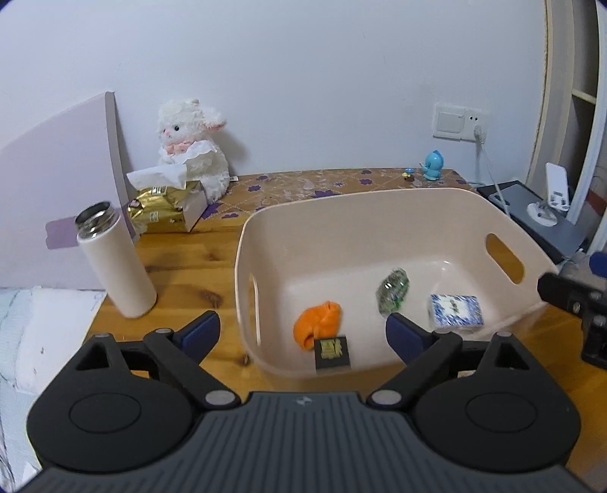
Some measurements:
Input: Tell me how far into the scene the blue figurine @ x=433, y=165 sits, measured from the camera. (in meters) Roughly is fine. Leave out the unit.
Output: 0.59
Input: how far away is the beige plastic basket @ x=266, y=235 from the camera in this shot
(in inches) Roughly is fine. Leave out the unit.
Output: 12
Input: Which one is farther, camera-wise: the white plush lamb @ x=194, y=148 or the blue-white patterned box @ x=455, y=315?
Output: white plush lamb
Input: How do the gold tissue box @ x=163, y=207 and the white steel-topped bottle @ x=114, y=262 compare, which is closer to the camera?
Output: white steel-topped bottle
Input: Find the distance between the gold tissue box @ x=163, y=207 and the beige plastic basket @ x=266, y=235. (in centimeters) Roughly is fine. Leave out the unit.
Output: 28
